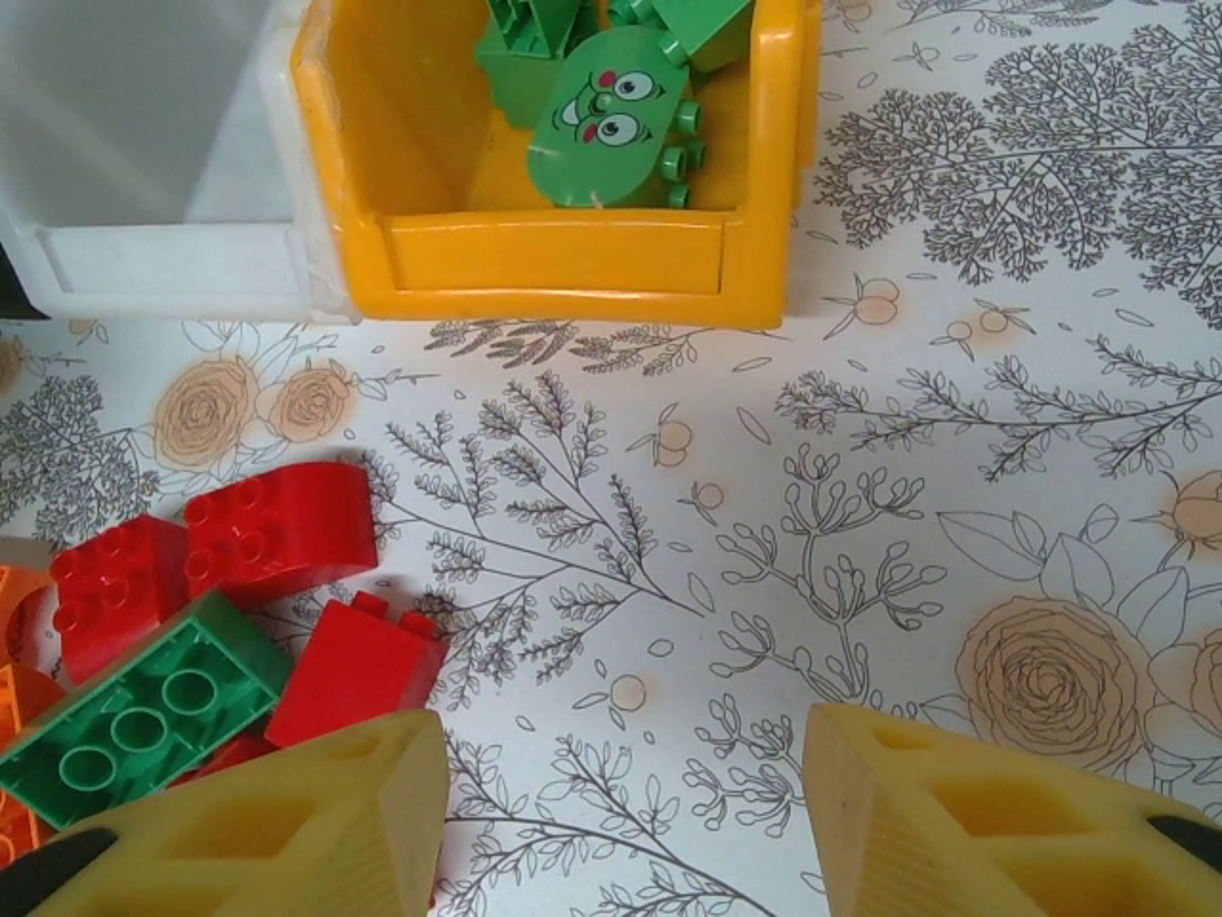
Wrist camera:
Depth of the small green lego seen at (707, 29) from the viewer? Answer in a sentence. The small green lego seen at (707, 29) sits about 19 centimeters away.
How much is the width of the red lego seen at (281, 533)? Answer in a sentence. I'd say 3 centimeters.
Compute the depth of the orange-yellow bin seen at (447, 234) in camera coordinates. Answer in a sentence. It's 19 centimeters away.
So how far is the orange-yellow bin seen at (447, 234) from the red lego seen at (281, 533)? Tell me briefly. approx 9 centimeters
